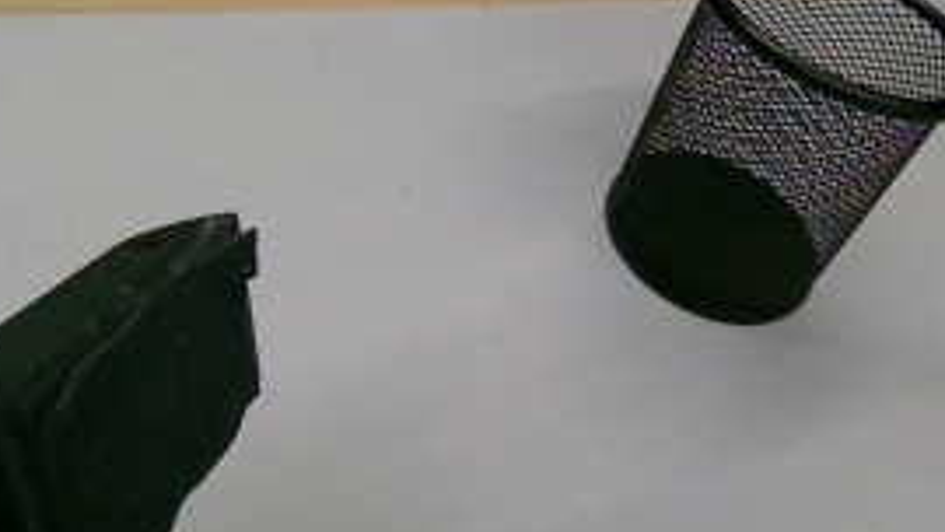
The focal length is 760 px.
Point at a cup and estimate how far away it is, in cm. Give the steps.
Location: (785, 152)
Edge pixels: (677, 46), (866, 213)
Span in the image = √((866 − 677)² + (213 − 46)²) = 252 px
Physical span ≈ 7.6 cm
Distance from the camera = focal length × physical span / span in the image = 760 × 7.6 / 252 = 22.9 cm
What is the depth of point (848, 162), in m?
0.211
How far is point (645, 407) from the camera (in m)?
0.228
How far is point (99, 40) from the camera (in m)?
0.268
